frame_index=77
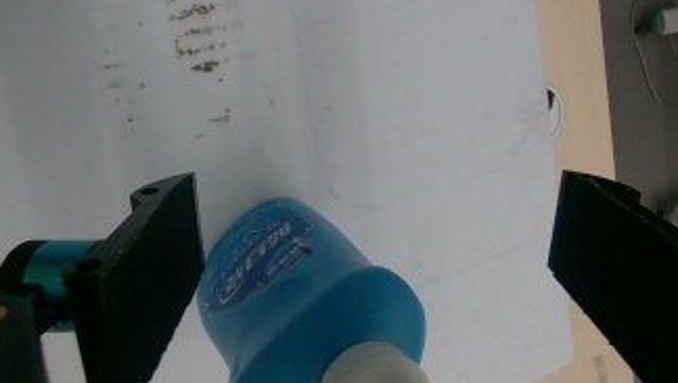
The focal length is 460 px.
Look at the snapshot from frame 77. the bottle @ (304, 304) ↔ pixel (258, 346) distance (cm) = 2.2
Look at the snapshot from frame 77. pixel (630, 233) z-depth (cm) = 8.0
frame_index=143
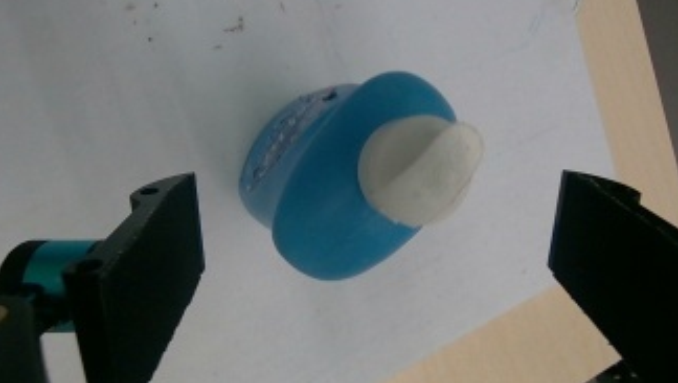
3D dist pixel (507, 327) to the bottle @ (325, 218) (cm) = 31.2
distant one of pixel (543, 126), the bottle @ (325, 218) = pixel (543, 126)
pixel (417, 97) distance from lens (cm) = 15.5
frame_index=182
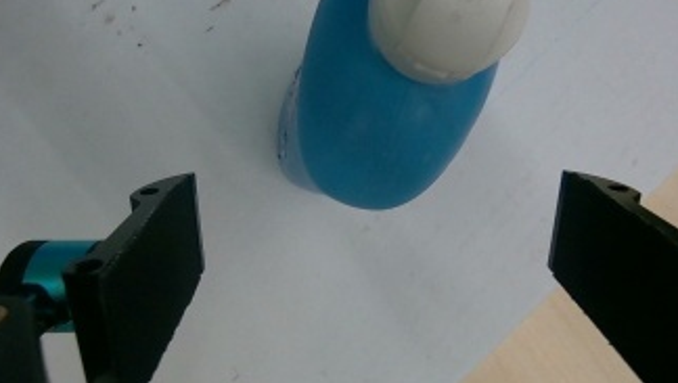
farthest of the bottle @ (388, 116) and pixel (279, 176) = pixel (279, 176)
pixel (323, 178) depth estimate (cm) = 12.9
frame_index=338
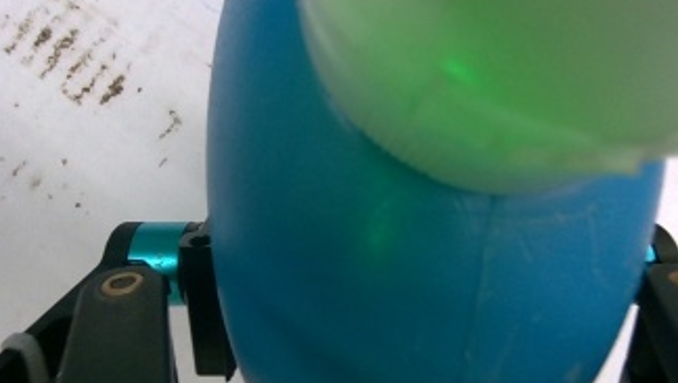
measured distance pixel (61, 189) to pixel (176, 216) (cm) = 5.4
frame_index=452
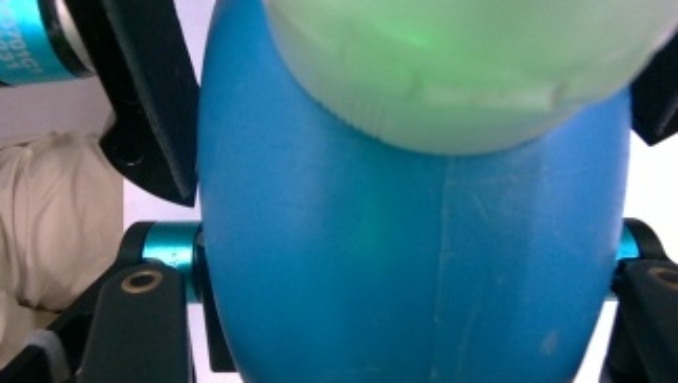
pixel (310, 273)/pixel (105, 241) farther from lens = pixel (105, 241)
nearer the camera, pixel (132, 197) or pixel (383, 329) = pixel (383, 329)
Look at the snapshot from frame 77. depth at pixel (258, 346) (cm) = 15.9
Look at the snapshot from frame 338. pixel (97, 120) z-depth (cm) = 20.8
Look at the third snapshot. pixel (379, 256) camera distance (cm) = 28.9
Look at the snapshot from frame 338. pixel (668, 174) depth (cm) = 23.0
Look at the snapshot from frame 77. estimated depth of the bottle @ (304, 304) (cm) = 15.8
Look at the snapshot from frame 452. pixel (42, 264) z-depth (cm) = 40.1
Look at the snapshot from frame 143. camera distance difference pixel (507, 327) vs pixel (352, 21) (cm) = 8.8
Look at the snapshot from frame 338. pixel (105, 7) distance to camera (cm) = 21.9
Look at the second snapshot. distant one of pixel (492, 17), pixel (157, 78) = pixel (492, 17)
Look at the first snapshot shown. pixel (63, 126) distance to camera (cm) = 25.7
